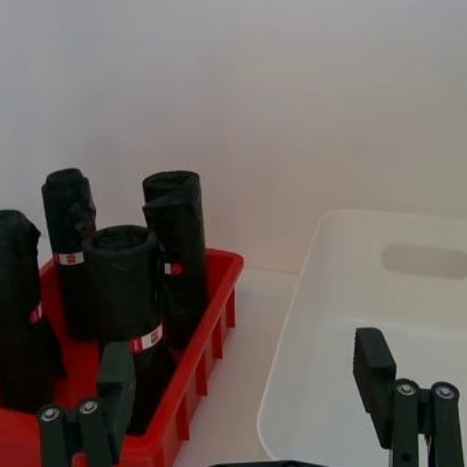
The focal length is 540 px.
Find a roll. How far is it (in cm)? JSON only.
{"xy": [173, 197], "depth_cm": 42.8}
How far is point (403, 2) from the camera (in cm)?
47.2
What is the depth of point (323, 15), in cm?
49.8
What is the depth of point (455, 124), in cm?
50.2
